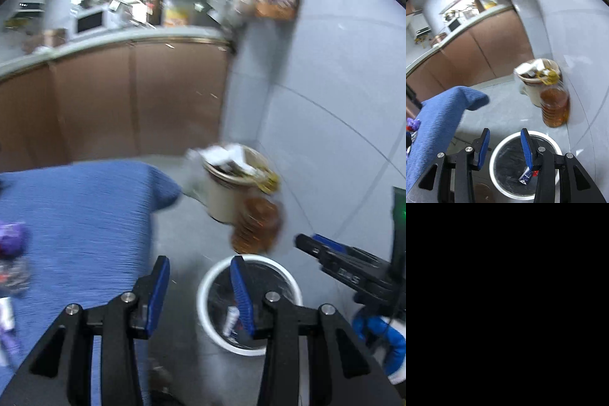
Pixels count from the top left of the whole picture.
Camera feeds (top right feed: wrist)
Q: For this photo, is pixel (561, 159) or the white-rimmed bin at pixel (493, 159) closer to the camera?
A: Pixel (561, 159)
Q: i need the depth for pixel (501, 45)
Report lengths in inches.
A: Around 29.8 inches
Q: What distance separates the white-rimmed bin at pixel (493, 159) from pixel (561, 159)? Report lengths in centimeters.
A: Around 29.0 centimeters
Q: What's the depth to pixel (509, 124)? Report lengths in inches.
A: Around 26.9 inches
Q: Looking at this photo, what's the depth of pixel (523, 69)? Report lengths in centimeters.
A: Around 56.5 centimeters
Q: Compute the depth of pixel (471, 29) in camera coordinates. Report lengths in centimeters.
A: Around 63.6 centimeters
